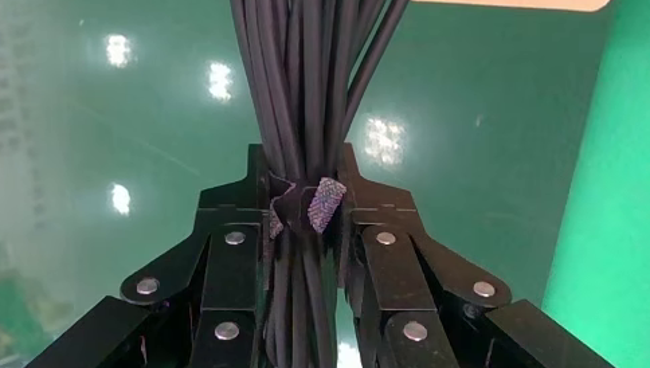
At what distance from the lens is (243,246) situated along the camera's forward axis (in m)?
0.12

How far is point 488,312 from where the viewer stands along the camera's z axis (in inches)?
4.21

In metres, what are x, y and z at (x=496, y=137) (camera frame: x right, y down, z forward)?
(0.131, -0.036, 0.465)

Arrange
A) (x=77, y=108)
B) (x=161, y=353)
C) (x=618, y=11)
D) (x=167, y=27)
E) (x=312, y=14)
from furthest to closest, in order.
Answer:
(x=77, y=108)
(x=167, y=27)
(x=618, y=11)
(x=312, y=14)
(x=161, y=353)

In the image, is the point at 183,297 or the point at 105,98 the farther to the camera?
the point at 105,98

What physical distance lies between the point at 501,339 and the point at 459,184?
402 mm

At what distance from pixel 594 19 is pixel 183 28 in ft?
1.59

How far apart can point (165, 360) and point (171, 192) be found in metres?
0.74

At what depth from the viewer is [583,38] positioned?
0.41m

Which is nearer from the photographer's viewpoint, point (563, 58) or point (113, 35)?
point (563, 58)

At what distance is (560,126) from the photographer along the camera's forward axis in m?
0.43

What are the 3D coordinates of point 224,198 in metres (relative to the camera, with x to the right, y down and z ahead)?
(-0.024, 0.003, 0.140)

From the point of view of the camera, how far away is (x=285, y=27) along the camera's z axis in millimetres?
143

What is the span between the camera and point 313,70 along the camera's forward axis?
0.14m

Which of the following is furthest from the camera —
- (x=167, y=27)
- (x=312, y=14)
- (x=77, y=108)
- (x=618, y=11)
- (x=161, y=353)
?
(x=77, y=108)

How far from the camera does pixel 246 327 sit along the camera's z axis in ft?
0.32

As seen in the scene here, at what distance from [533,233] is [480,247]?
0.05m

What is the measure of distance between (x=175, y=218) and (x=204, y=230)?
28.82 inches

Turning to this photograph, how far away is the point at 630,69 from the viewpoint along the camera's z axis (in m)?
0.39

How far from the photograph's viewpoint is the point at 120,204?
3.147 ft

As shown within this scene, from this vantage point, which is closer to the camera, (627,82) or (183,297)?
(183,297)

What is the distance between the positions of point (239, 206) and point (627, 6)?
348 millimetres

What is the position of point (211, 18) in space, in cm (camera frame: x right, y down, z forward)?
(-13.5, -19.5, 67.0)
